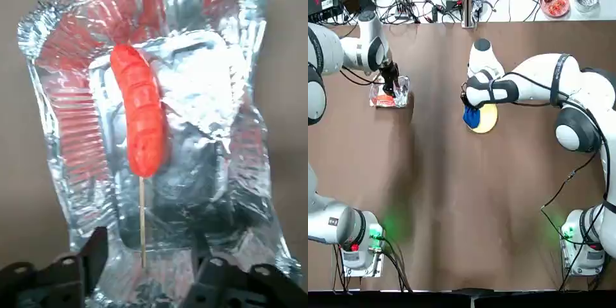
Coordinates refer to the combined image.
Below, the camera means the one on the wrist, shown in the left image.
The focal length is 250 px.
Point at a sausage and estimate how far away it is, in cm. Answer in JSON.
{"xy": [144, 122], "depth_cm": 19.3}
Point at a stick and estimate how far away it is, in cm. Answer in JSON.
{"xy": [142, 224], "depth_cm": 22.0}
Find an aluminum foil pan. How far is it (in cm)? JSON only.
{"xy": [245, 180], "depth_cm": 17.3}
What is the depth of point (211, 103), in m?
0.195
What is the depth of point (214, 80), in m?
0.191
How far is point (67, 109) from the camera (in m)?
0.180
